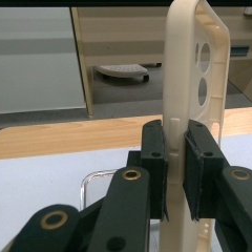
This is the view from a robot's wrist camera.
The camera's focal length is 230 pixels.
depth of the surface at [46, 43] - 119 cm
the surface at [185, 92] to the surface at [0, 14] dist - 128 cm
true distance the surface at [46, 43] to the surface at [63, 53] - 9 cm
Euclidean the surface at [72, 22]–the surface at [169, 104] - 121 cm
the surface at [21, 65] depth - 125 cm
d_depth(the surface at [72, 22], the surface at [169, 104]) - 107 cm
